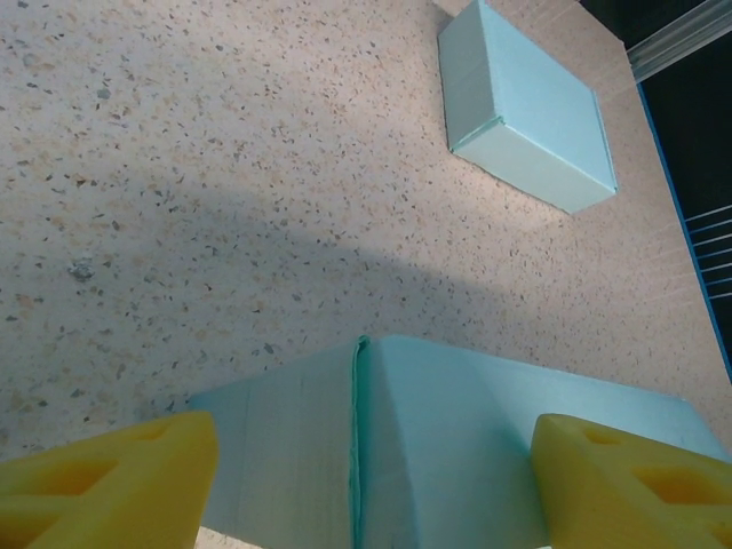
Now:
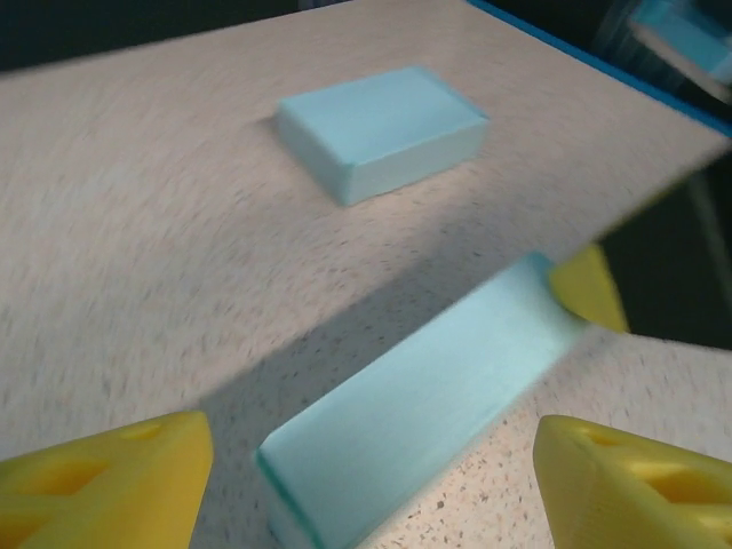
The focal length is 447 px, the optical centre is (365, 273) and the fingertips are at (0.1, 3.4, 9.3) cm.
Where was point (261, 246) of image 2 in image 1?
[360, 112]
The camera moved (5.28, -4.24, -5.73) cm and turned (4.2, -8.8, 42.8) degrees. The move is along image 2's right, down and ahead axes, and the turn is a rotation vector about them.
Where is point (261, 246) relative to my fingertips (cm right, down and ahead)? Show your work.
Match in image 1: (360, 112)
Lens distortion: small
Corrected for the turn = (360, 112) rotated by (-4.2, 8.8, -42.8) degrees = (328, 167)
Shift in y = 167 − 246 = -79 px
Pixels from centre = 167 − 273 = -106 px
Depth = (focal length × move down − pixels from centre × move ahead) ÷ shift = (447 × (-4.24) − (-106) × (-5.73)) ÷ (-79) = (-1895.28 − 607.38) ÷ (-79) = -2502.66 ÷ (-79) = 31.7 cm
Right of the camera = (x − centre x) × depth ÷ focal length = (261 − 365) × 31.7 ÷ 447 = -7.4 cm
Down from the camera = (y − centre y) × depth ÷ focal length = (246 − 273) × 31.7 ÷ 447 = -1.9 cm
Offset = (right, down, depth) − fingertips = (-7.4, -1.9, 31.7) − (0.1, 3.4, 9.3) = (-7.5, -5.3, 22.4) cm
If I closed now, would that point be between the fingertips? no
